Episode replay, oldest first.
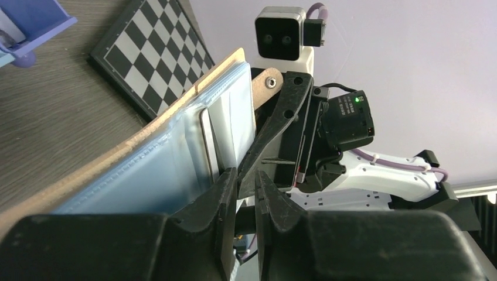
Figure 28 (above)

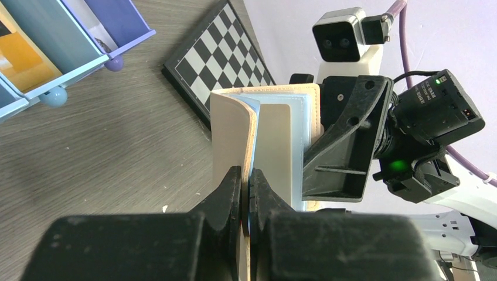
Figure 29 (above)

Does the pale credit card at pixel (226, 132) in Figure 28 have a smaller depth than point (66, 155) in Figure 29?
yes
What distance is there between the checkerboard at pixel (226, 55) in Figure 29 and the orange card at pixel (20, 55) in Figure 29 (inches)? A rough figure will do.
13 inches
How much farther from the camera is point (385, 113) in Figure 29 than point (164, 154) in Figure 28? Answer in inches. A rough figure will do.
4 inches
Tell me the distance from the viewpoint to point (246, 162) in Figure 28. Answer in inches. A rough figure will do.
7 inches
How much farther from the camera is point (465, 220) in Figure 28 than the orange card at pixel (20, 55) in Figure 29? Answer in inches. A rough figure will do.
26 inches
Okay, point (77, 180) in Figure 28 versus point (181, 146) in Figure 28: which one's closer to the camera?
point (77, 180) in Figure 28
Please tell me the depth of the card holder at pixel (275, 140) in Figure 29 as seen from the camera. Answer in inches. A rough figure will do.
6 inches
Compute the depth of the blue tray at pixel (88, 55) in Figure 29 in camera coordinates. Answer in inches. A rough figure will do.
8 inches
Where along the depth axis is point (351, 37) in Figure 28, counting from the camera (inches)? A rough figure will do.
26 inches
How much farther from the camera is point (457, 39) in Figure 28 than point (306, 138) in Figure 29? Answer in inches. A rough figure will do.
17 inches
